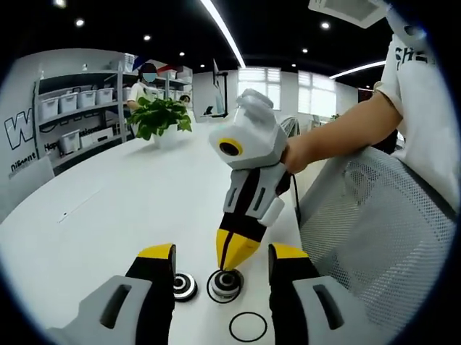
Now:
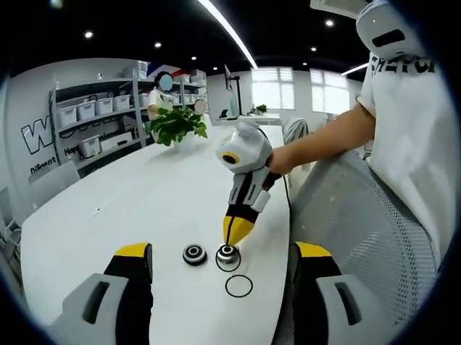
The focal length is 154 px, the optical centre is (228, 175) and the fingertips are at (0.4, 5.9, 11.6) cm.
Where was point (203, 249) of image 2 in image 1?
[192, 279]
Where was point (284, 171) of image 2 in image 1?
[298, 169]
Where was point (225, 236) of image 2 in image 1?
[218, 258]
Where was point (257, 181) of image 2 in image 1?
[268, 183]
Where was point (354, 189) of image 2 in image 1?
[380, 191]
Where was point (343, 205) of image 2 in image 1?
[365, 211]
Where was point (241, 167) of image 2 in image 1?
[246, 161]
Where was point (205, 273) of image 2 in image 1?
[198, 312]
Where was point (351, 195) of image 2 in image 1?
[377, 198]
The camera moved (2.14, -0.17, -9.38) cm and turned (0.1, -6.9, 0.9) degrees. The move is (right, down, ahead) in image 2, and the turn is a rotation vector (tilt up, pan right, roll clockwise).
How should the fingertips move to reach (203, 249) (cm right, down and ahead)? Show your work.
Match in image 1: (192, 279)
Lens distortion: too large to triangulate
Estimated depth ~ 25.9 cm
Right of the camera ~ -4.6 cm
Down from the camera ~ 13.6 cm
From the fingertips = (right, down, depth) - fingertips = (-4.6, 13.6, 25.9) - (0.4, 5.9, 11.6) = (-5.0, 7.7, 14.3) cm
If I closed now, would that point be between the fingertips? no
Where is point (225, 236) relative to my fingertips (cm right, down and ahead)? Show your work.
Match in image 1: (218, 258)
Lens distortion: too large to triangulate
Estimated depth ~ 23.1 cm
Right of the camera ~ -0.6 cm
Down from the camera ~ 9.6 cm
From the fingertips = (right, down, depth) - fingertips = (-0.6, 9.6, 23.1) - (0.4, 5.9, 11.6) = (-1.0, 3.7, 11.5) cm
If I closed now, would that point be between the fingertips? no
